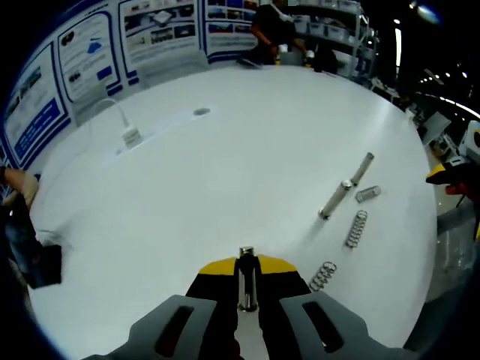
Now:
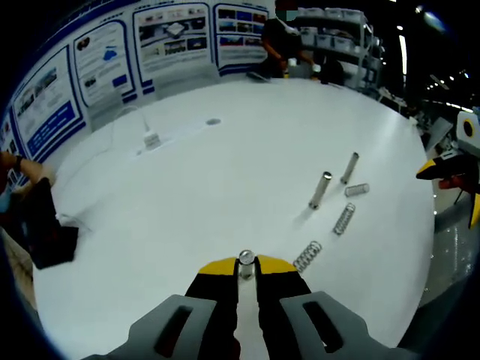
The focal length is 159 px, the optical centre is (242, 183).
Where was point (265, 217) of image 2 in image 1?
[270, 232]
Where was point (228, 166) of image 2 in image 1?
[221, 167]
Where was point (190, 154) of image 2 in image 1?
[175, 151]
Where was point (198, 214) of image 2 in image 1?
[189, 232]
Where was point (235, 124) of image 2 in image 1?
[227, 115]
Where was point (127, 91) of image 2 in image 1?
[112, 82]
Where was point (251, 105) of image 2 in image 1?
[244, 93]
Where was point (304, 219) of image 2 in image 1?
[316, 232]
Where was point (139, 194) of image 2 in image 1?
[119, 205]
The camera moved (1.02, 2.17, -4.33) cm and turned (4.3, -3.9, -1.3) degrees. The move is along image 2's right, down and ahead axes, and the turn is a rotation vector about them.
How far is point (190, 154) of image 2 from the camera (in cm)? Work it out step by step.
In image 1: (175, 151)
Lens distortion: too large to triangulate
Estimated depth ≈ 29.8 cm
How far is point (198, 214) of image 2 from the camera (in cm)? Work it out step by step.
In image 1: (189, 232)
Lens distortion: too large to triangulate
Estimated depth ≈ 20.1 cm
